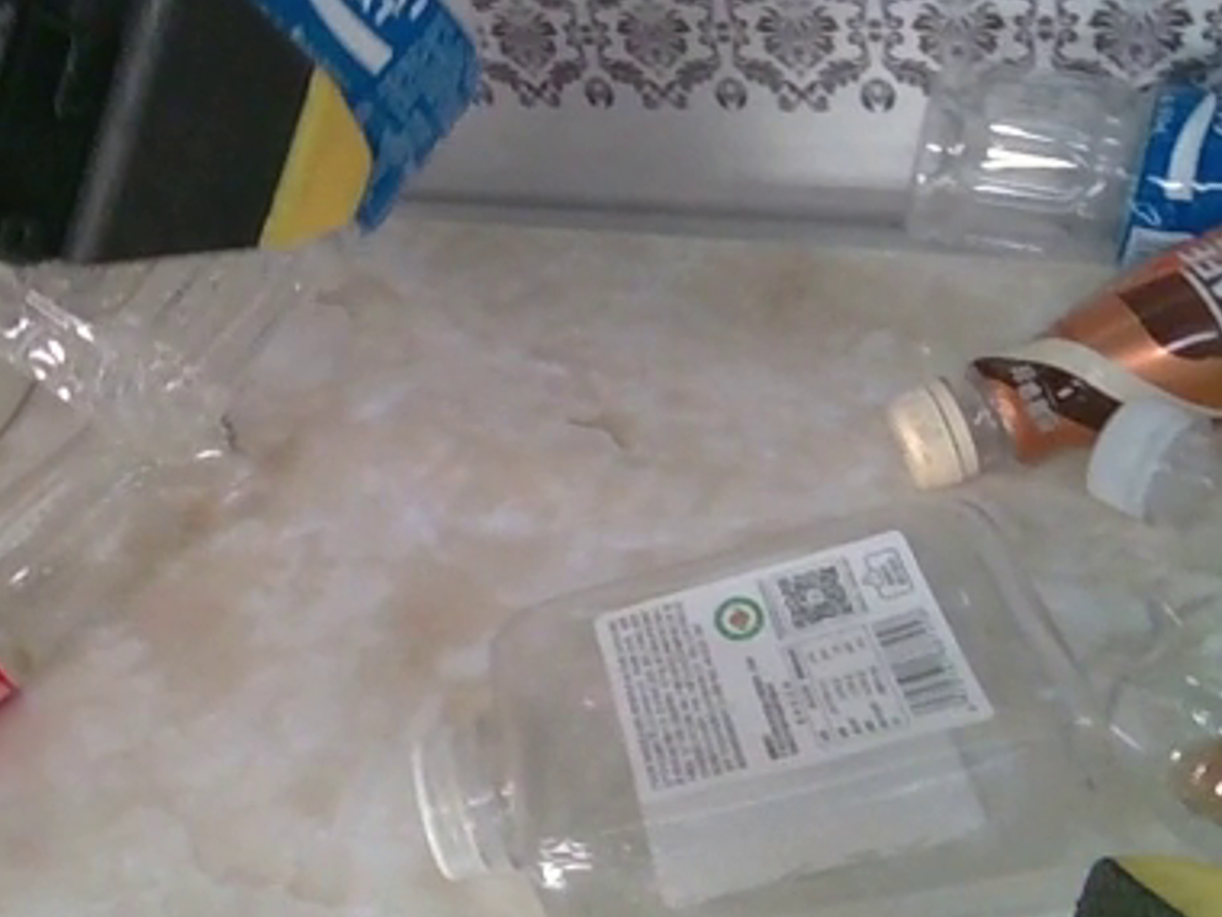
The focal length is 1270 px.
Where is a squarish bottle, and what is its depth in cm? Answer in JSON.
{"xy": [811, 706], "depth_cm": 30.7}
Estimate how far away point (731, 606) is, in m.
0.33
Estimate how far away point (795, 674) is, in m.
0.32
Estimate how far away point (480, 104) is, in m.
0.59
